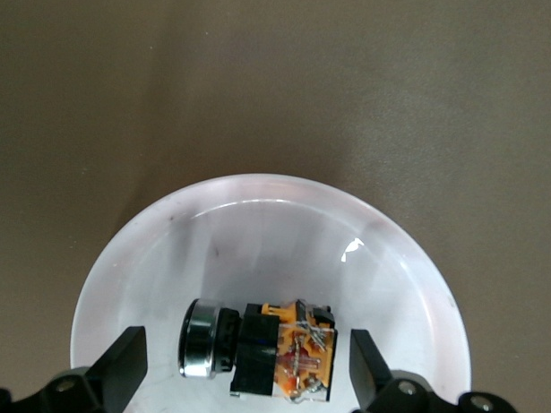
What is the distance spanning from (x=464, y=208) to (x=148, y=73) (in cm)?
16.4

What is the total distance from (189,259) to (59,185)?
0.259 feet

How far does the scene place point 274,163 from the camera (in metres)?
0.17

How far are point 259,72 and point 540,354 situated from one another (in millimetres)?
190

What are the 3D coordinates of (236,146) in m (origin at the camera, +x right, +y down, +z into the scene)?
(-0.019, -0.029, 0.168)

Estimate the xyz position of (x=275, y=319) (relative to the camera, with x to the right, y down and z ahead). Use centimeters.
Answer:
(0.0, 4.9, 15.1)

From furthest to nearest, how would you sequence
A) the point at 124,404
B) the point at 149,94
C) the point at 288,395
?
the point at 149,94 → the point at 288,395 → the point at 124,404

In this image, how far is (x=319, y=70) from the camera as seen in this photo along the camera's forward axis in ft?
0.53

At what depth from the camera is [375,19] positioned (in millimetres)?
156

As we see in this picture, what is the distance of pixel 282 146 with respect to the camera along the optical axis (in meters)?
0.17

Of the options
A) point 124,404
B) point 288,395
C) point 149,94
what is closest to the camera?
point 124,404

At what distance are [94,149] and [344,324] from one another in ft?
0.50

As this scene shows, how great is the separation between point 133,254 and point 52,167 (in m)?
0.06

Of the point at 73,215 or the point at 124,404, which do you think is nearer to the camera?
the point at 124,404

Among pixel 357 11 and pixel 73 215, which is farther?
pixel 73 215

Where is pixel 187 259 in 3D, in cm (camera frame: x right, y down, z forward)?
(-4.4, 2.6, 17.2)

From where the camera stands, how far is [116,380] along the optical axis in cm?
12.1

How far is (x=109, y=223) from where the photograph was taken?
17.8 cm

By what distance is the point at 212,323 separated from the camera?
151 mm

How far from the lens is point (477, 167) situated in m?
0.16

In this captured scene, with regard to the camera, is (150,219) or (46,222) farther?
(46,222)

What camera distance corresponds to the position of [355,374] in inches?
5.48
